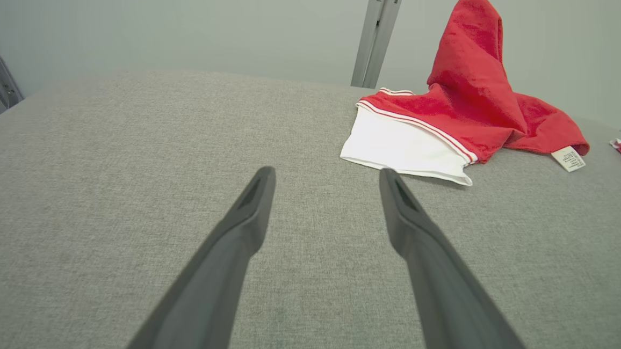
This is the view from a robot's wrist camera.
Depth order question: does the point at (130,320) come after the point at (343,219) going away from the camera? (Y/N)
N
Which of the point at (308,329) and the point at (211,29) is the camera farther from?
the point at (211,29)
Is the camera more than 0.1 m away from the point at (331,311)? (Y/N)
Y
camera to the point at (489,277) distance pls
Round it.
0.20 m
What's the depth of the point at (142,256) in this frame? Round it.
0.18 m
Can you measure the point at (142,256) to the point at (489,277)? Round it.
0.25 m
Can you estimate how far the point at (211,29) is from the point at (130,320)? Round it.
0.68 m
